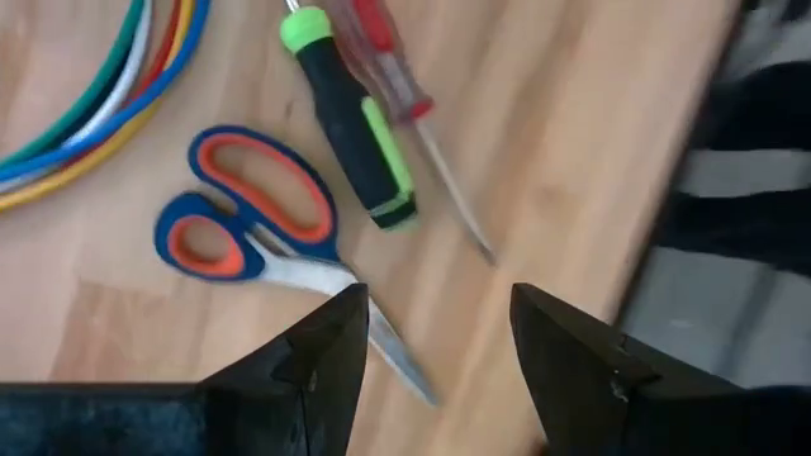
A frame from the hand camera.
To be placed on the handle located at 190,209, does the green-handled screwdriver located at 350,115 have to go down or up in the frame?
Answer: down
left or right: which way does the handle located at 190,209 go to reach the green-handled screwdriver located at 350,115?
Answer: right
Does the handle located at 190,209 measure under 8.1 centimeters across?
Answer: yes
